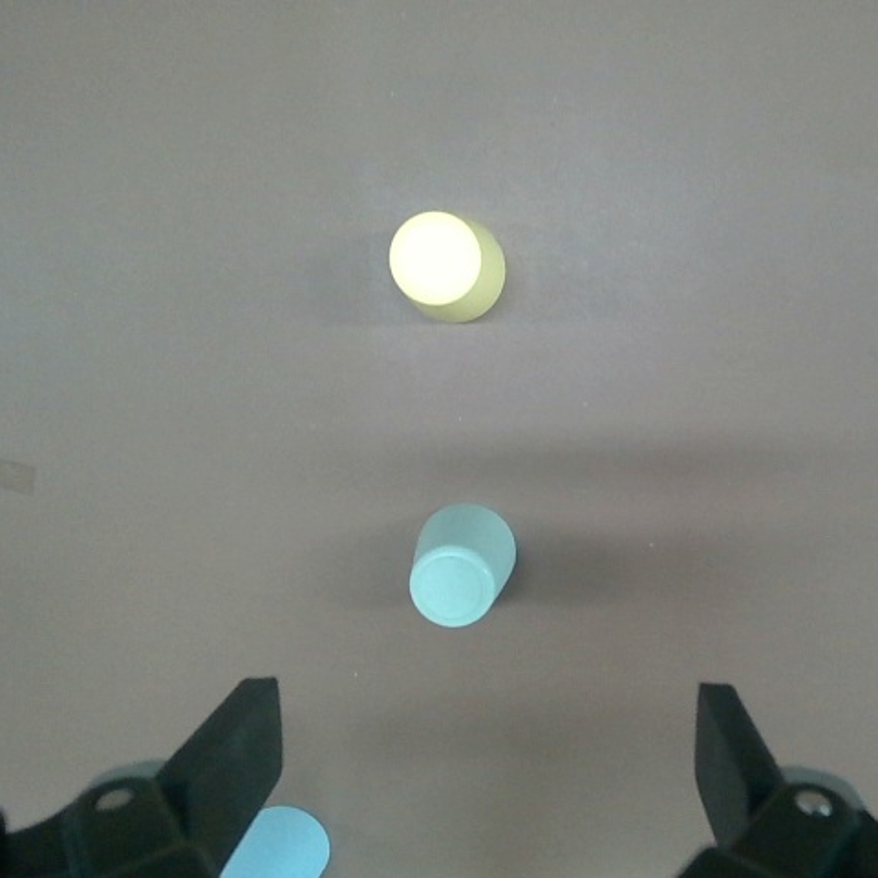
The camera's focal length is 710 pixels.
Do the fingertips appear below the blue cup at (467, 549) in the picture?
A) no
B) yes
B) yes
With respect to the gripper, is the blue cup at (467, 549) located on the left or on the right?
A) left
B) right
A) left
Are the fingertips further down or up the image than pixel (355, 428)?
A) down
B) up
A) down
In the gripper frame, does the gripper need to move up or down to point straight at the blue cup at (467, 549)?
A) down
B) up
A) down
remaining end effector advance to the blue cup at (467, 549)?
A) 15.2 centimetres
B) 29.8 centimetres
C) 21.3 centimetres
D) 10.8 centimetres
B) 29.8 centimetres
